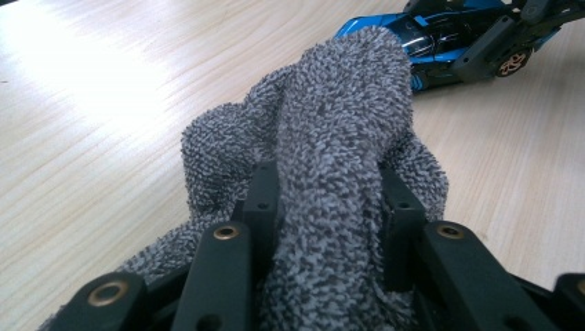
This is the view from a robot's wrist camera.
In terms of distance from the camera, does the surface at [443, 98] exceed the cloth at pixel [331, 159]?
Yes.
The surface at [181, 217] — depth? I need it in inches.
6.0 inches.
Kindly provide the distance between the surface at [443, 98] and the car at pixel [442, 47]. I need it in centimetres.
3.7 centimetres.
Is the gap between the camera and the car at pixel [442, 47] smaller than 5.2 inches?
No.
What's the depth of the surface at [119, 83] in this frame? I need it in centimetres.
21.8 centimetres.
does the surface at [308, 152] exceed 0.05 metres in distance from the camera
Yes.
